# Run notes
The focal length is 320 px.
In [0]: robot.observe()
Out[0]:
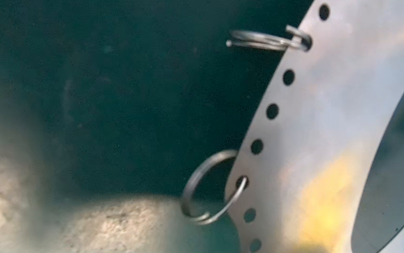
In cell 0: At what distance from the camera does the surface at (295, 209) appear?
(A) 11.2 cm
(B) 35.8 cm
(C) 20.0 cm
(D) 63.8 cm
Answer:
A
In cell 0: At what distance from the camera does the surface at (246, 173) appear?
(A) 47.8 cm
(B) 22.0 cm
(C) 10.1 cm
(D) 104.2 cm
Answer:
C
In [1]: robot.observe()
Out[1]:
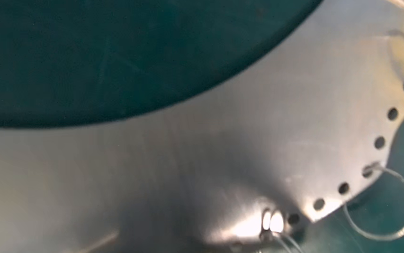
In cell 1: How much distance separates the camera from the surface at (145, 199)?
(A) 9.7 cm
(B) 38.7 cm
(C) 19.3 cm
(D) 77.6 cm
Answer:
A
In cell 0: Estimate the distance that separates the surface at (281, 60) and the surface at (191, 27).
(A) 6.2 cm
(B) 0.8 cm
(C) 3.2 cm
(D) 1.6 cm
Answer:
C
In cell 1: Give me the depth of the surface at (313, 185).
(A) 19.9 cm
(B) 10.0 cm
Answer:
B
